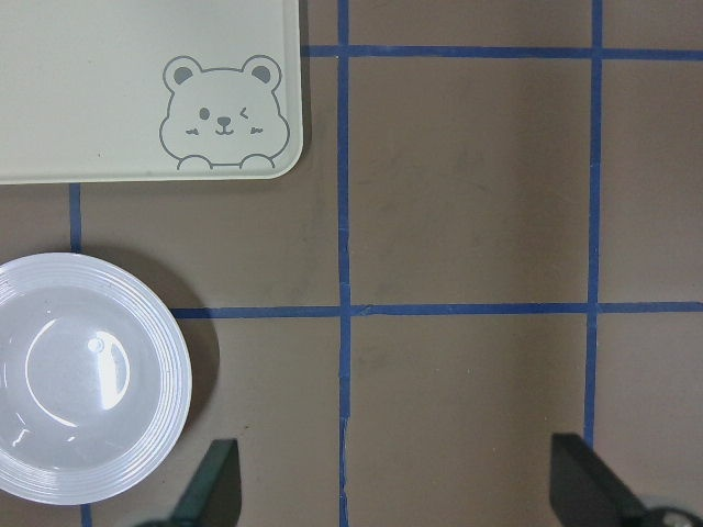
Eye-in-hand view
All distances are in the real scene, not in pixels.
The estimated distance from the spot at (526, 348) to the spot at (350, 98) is 28.9 cm.
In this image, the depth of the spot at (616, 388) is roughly 49.8 cm.
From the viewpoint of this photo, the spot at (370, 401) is 48.8 cm away.
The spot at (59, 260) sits 43.5 cm from the camera.
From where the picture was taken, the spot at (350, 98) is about 46.8 cm away.
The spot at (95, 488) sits 45.2 cm from the camera.
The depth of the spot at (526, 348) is 49.2 cm.
